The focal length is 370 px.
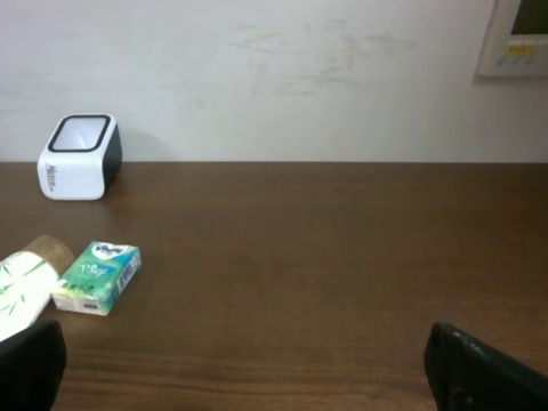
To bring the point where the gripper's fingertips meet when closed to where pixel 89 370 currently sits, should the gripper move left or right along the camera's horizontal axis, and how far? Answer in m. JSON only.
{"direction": "left", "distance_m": 0.132}

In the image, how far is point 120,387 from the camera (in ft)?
0.85

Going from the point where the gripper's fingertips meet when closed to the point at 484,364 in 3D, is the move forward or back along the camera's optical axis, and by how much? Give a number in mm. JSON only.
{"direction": "back", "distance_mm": 18}

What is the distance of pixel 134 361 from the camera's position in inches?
10.96

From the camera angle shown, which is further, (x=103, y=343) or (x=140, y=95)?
(x=140, y=95)

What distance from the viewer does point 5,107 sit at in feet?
1.86

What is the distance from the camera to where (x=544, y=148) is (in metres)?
0.64

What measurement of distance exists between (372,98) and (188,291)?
41.4cm

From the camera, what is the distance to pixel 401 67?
563 mm

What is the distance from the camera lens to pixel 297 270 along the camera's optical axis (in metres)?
0.38

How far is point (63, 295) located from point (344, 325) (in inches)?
9.57

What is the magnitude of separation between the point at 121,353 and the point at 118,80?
0.43m

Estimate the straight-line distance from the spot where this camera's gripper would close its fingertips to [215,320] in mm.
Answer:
239

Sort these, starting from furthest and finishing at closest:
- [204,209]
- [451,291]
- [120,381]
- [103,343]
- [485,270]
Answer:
[204,209] → [485,270] → [451,291] → [103,343] → [120,381]

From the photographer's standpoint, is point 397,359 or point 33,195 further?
point 33,195

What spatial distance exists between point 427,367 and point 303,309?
244 mm

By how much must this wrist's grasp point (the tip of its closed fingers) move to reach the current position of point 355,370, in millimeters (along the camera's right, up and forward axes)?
(69, -89, 189)

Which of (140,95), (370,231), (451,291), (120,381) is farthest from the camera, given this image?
(140,95)

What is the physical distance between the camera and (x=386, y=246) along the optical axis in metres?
0.43

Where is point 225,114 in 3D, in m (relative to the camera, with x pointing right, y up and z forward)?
(-0.078, 0.145, 0.588)

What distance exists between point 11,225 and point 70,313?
0.20 meters

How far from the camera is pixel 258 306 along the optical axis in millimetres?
336

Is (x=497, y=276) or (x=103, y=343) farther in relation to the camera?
(x=497, y=276)

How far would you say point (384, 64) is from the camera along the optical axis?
560mm

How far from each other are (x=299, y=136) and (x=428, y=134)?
20.7 cm

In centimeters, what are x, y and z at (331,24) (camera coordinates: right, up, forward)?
(8.1, 25.7, 53.0)

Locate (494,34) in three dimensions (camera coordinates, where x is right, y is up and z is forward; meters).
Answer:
(0.305, 0.237, 0.536)
